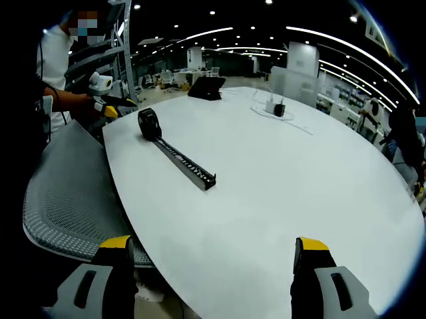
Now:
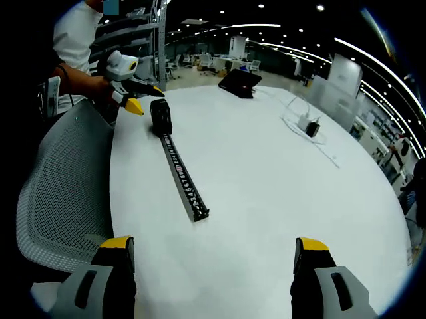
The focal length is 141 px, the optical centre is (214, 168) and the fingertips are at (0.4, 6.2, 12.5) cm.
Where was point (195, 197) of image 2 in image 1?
[200, 174]
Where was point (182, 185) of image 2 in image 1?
[186, 167]
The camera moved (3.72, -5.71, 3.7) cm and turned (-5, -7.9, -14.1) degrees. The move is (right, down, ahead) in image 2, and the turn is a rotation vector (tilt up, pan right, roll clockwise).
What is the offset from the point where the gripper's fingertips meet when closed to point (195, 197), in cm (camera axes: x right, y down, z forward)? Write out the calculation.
Same point in image 1: (200, 174)
Lens distortion: small
With the camera's turn undone = (200, 174) rotated by (5, 7.9, 14.1) degrees = (220, 161)
Shift in y = 161 - 197 = -36 px
Pixels from centre = 161 - 168 = -7 px
Depth = (focal length * move down - pixels from centre * move ahead) / shift = (141 * (-5.71) - (-7) * 3.7) / (-36) = (-805.11 - (-25.9)) / (-36) = -779.21 / (-36) = 21.6 cm
Right of the camera ≈ -3.0 cm
Down from the camera ≈ 4.6 cm
Offset = (right, down, depth) - fingertips = (-3.0, 4.6, 21.6) - (0.4, 6.2, 12.5) = (-3.4, -1.6, 9.1) cm
Between the fingers? no
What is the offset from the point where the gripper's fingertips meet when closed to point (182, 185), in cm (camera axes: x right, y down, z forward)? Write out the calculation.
Same point in image 1: (186, 167)
Lens distortion: small
With the camera's turn undone = (186, 167) rotated by (5, 7.9, 14.1) degrees = (208, 151)
Shift in y = 151 - 185 = -34 px
Pixels from centre = 151 - 168 = -17 px
Depth = (focal length * move down - pixels from centre * move ahead) / shift = (141 * (-5.71) - (-17) * 3.7) / (-34) = (-805.11 - (-62.9)) / (-34) = -742.21 / (-34) = 21.8 cm
Right of the camera ≈ -5.1 cm
Down from the camera ≈ 2.6 cm
Offset = (right, down, depth) - fingertips = (-5.1, 2.6, 21.8) - (0.4, 6.2, 12.5) = (-5.5, -3.6, 9.3) cm
Between the fingers? no
